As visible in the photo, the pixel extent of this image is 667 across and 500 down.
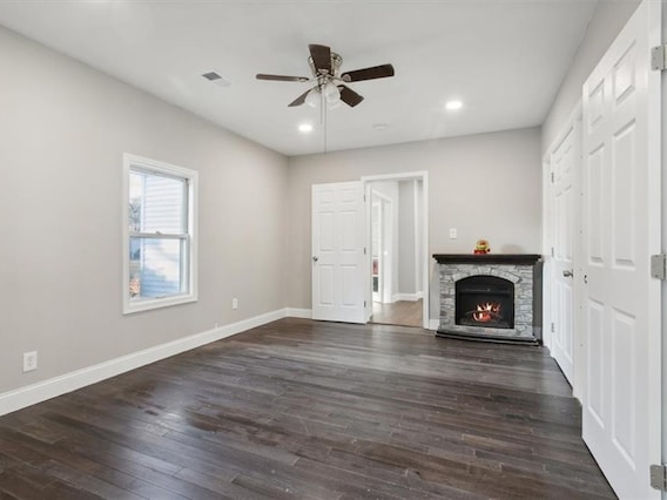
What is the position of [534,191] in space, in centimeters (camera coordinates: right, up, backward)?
(260, 75, -466)

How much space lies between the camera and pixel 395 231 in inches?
310

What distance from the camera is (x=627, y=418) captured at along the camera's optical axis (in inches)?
61.9

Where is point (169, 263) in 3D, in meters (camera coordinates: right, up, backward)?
(-1.87, -0.15, -4.00)

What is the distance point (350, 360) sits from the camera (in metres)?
3.67

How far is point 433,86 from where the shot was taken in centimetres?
349

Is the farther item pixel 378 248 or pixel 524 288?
pixel 378 248

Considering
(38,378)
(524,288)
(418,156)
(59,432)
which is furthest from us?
(418,156)

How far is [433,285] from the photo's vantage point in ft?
16.8

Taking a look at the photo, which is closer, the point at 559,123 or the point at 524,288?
the point at 559,123

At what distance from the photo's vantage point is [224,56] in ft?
9.54

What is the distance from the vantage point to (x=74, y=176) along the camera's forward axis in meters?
2.91

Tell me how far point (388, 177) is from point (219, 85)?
9.28ft

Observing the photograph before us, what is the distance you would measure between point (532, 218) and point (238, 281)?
4.00m

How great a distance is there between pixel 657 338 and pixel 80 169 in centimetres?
385

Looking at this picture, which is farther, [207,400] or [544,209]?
[544,209]

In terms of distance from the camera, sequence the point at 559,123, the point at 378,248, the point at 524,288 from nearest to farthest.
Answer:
1. the point at 559,123
2. the point at 524,288
3. the point at 378,248

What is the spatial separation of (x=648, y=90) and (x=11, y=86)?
3760mm

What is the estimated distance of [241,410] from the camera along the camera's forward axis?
2522 millimetres

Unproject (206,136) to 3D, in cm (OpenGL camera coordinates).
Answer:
(-157, 139, -432)

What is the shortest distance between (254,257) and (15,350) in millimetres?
3028

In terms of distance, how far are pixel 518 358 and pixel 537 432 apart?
5.48 feet

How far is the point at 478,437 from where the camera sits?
2.17 m
